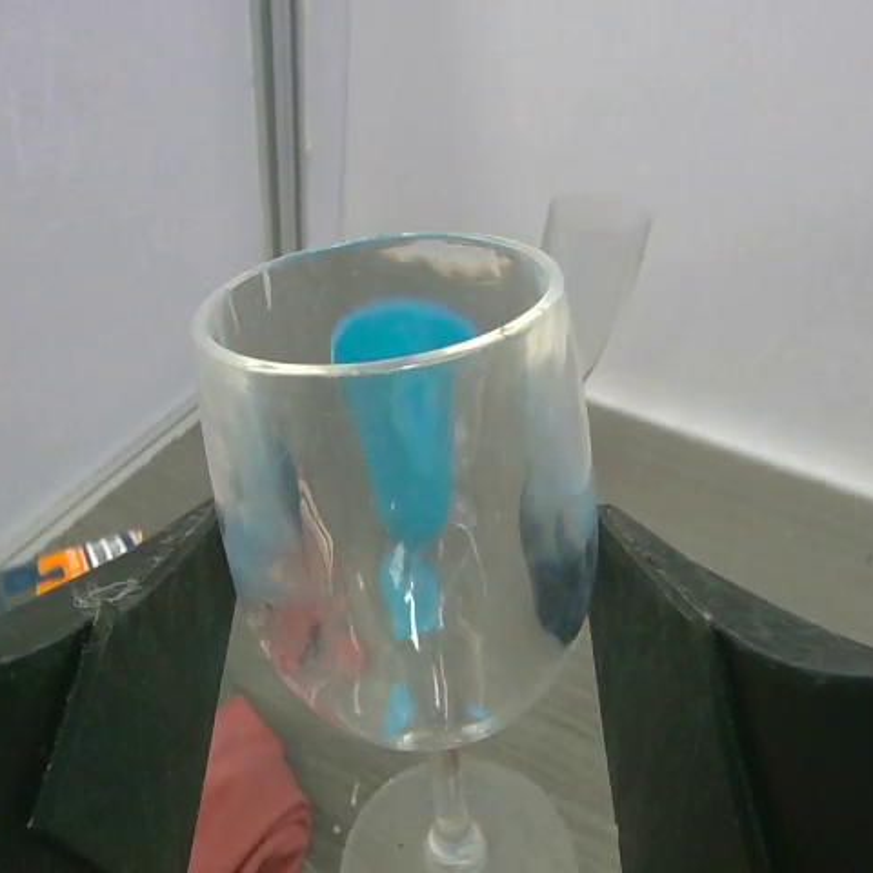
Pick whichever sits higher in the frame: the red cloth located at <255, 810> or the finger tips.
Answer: The finger tips are higher in the frame.
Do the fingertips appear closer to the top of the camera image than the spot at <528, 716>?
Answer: Yes.
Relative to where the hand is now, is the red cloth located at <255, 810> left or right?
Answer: Should be left.
